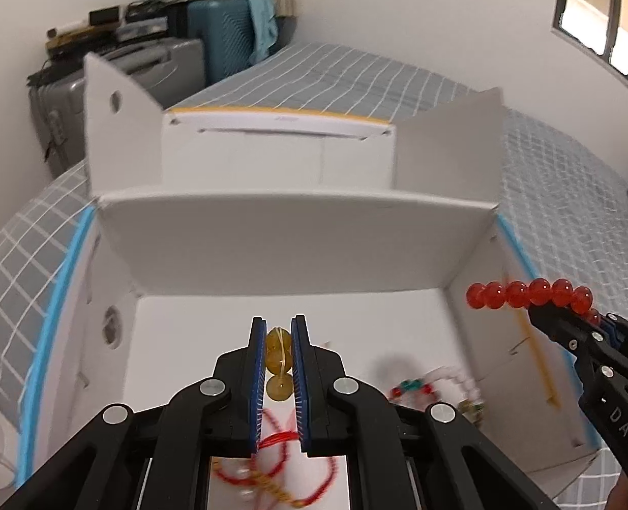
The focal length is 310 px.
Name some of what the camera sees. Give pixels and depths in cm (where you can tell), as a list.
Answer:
- open white cardboard box (295, 236): 23.8 cm
- red cord bracelet (279, 475)
- yellow bead bracelet (278, 363)
- red bead bracelet (529, 294)
- multicoloured bead string (412, 386)

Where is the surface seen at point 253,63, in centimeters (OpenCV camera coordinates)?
(-18.4, -63.8, 88.4)

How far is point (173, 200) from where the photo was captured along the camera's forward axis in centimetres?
19.2

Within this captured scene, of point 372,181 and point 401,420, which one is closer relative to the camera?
point 401,420

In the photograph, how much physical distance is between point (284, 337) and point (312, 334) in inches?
6.47

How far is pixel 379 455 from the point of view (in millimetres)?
52

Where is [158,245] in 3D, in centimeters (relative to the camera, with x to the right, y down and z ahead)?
(-12.0, -0.8, 22.0)

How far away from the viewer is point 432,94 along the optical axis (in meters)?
0.851

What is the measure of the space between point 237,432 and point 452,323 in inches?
11.75

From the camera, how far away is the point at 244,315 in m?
0.274

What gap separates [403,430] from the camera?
0.218ft

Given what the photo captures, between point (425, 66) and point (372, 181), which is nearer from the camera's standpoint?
point (372, 181)

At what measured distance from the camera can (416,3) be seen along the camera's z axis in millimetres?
808

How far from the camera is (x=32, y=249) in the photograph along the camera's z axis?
0.262 m

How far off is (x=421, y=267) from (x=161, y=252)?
23.8cm

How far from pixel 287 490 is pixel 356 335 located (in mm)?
150

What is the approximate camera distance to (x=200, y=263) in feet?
0.801

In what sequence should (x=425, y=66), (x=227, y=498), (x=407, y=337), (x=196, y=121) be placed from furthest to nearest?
(x=425, y=66), (x=196, y=121), (x=407, y=337), (x=227, y=498)
